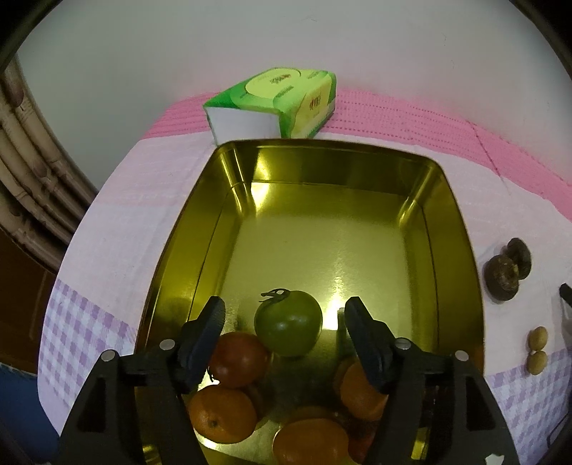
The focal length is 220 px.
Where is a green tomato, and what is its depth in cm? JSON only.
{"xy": [288, 327], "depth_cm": 10.3}
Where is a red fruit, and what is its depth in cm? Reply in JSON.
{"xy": [238, 360], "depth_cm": 10.0}
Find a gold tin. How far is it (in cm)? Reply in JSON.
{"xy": [461, 250], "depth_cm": 10.3}
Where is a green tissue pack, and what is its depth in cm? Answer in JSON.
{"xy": [275, 104], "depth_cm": 15.9}
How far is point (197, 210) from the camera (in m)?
0.14
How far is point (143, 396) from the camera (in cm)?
4.6
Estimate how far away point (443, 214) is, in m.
0.13
